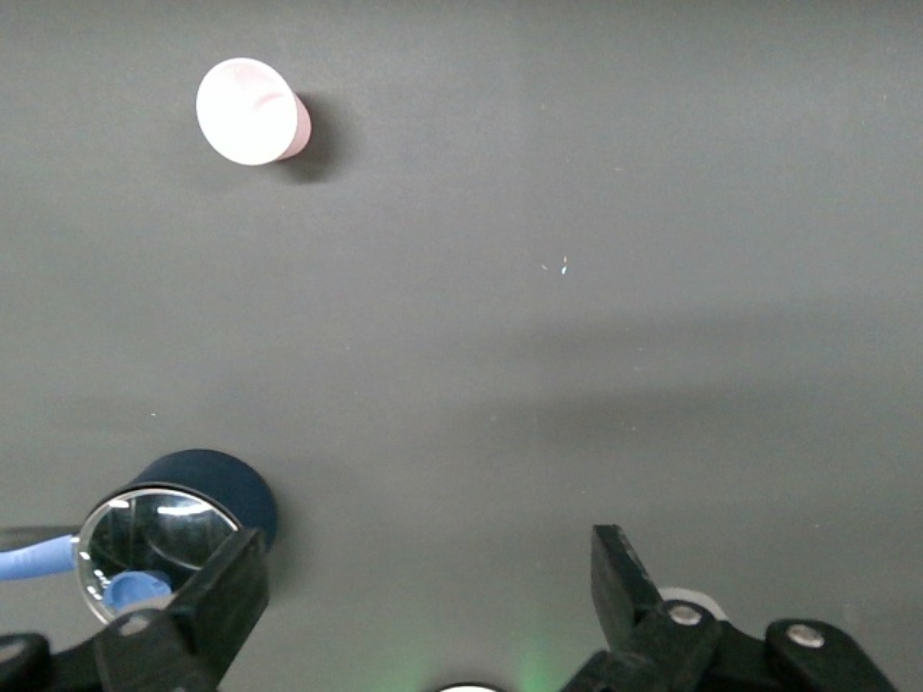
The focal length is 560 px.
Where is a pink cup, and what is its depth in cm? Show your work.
Location: (254, 121)
Edges: (212, 70), (285, 158)
Apparent size = √((285 - 212)² + (158 - 70)²) = 114 px
Real size ≈ 8.3 cm
Depth = focal length × real size / apparent size = 560 × 8.3 / 114 = 40.8 cm
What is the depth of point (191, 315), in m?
0.549
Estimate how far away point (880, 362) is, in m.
0.558
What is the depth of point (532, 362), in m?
0.560
